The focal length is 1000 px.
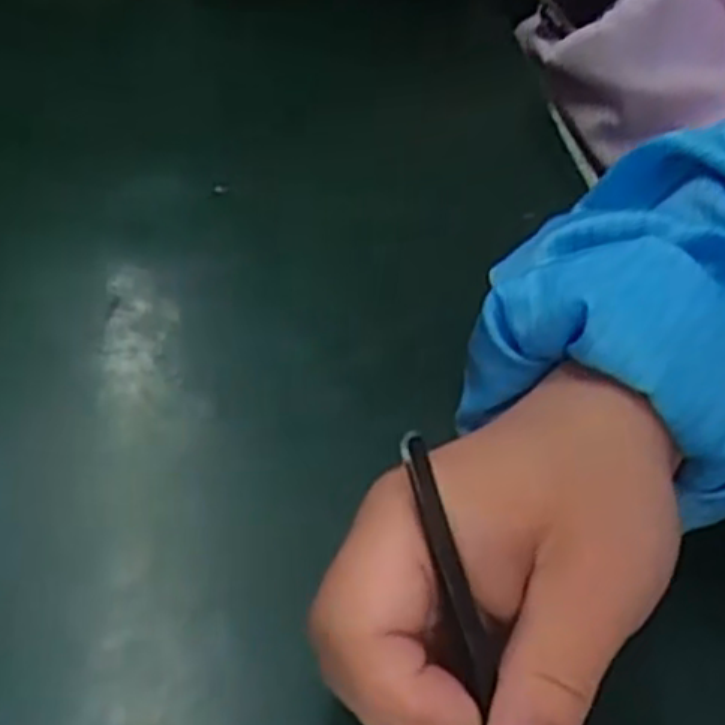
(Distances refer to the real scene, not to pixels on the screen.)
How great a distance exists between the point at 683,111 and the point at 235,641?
0.39m

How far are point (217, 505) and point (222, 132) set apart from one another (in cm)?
37.2

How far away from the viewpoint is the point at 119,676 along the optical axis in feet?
0.91

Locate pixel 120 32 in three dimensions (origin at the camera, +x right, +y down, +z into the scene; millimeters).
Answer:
(-145, -197, 603)

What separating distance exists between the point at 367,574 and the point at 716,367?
0.374 feet

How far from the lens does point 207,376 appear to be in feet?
1.20

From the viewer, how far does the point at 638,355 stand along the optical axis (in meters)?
0.27

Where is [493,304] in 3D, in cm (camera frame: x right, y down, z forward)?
(3.9, -1.7, 29.6)

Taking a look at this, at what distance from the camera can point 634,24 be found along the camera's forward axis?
0.53 meters

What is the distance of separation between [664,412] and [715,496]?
0.04 metres

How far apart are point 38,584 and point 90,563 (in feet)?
0.05

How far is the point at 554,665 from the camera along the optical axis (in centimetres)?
23.1

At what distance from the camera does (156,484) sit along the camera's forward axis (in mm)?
324

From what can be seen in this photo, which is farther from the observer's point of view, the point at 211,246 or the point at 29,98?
the point at 29,98

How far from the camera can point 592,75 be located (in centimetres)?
53.4

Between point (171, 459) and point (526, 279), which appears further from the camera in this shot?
point (171, 459)

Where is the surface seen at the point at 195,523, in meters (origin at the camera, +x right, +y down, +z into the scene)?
(-0.054, 0.052, 0.317)

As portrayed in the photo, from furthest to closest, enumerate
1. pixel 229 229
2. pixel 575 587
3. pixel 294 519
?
pixel 229 229, pixel 294 519, pixel 575 587

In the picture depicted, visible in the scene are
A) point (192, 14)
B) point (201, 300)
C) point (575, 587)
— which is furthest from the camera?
point (192, 14)

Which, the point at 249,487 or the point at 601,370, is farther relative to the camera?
the point at 249,487

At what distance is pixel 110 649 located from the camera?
0.28 m

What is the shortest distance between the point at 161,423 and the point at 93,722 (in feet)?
0.36

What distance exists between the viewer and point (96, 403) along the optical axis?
34.5 cm
